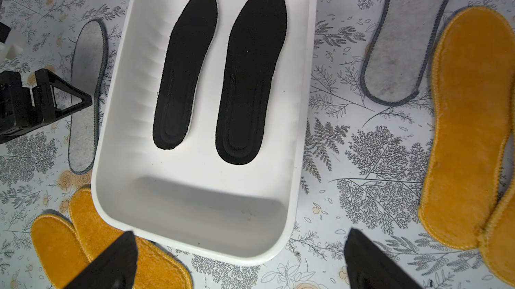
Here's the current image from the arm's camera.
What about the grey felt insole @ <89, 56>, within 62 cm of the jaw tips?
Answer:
Yep
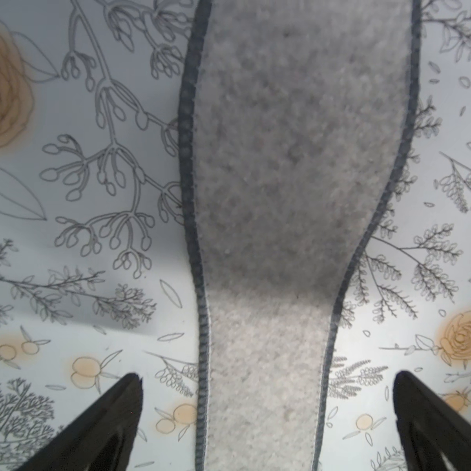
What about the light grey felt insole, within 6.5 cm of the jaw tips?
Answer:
Nope
